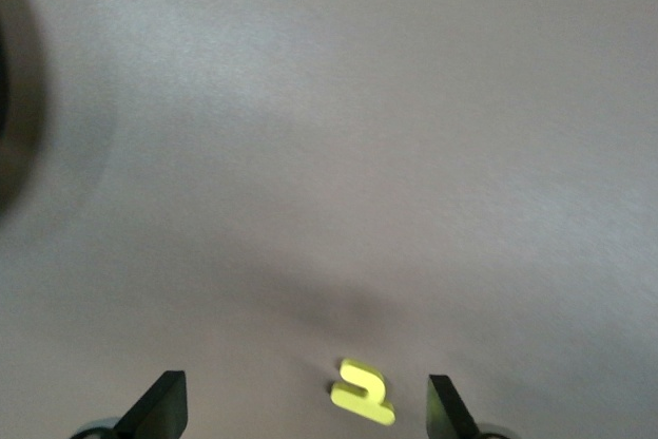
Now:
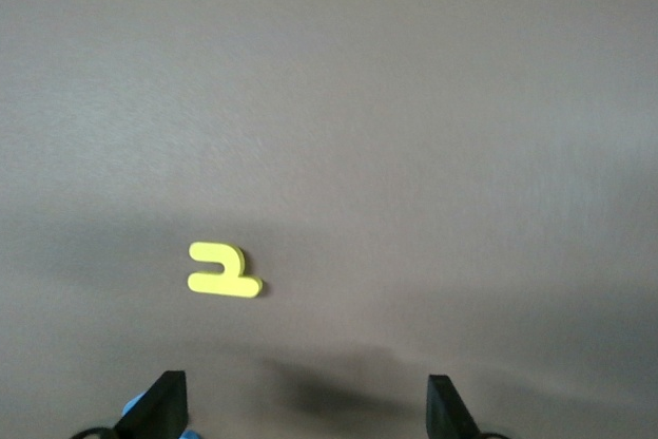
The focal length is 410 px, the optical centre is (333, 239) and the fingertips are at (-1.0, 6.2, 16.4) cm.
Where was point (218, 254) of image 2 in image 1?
[365, 381]
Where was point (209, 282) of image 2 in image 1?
[351, 401]
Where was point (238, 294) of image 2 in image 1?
[375, 419]
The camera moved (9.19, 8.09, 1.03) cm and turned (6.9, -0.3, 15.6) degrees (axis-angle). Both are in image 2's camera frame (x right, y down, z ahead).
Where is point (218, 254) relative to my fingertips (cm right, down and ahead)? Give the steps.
Match in image 1: (365, 381)
Lens distortion: small
Corrected for the turn = (365, 381) rotated by (-6.9, 0.3, -15.6) degrees = (415, 423)
Disparity in x = 415 - 218 = 197 px
Pixels from centre = 415 - 333 = 82 px
Depth = (focal length * move right - pixels from centre * move ahead) / disparity = (410 * 9.19 - 82 * 1.03) / 197 = (3767.9 - 84.46) / 197 = 3683.44 / 197 = 18.7 cm
Right of the camera = (x - centre x) * depth / focal length = (218 - 333) * 18.7 / 410 = -5.2 cm
Down from the camera = (y - centre y) * depth / focal length = (254 - 239) * 18.7 / 410 = 0.7 cm
Offset = (right, down, depth) - fingertips = (-5.2, 0.7, 18.7) - (-1.0, 6.2, 16.4) = (-4.2, -5.5, 2.3) cm
Between the fingers? no
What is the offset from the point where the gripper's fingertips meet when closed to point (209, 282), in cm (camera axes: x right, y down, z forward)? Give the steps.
Match in image 1: (351, 401)
Lens distortion: small
Corrected for the turn = (351, 401) rotated by (-6.9, 0.3, -15.6) degrees = (406, 449)
Disparity in x = 406 - 209 = 197 px
Pixels from centre = 406 - 333 = 73 px
Depth = (focal length * move right - pixels from centre * move ahead) / disparity = (410 * 9.19 - 73 * 1.03) / 197 = (3767.9 - 75.19) / 197 = 3692.71 / 197 = 18.7 cm
Right of the camera = (x - centre x) * depth / focal length = (209 - 333) * 18.7 / 410 = -5.7 cm
Down from the camera = (y - centre y) * depth / focal length = (282 - 239) * 18.7 / 410 = 2.0 cm
Offset = (right, down, depth) - fingertips = (-5.7, 2.0, 18.7) - (-1.0, 6.2, 16.4) = (-4.7, -4.2, 2.3) cm
Between the fingers? no
